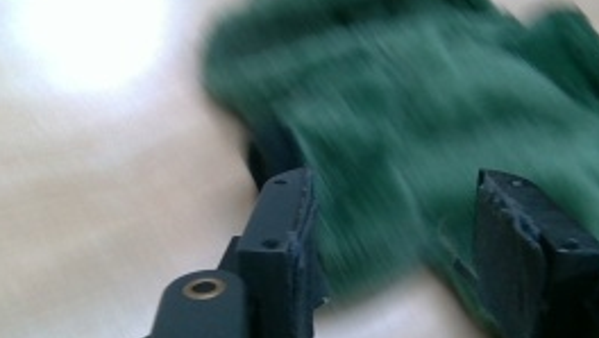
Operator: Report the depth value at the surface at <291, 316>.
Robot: Somewhere near 7.6 centimeters.
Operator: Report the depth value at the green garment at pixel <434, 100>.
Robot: Somewhere near 17.3 centimeters.
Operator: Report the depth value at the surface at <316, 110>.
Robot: Somewhere near 16.8 centimeters.
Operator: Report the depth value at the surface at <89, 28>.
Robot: Somewhere near 19.5 centimeters.
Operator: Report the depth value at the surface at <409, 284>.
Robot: Somewhere near 15.1 centimeters.
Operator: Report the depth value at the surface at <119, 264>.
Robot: Somewhere near 14.1 centimeters.
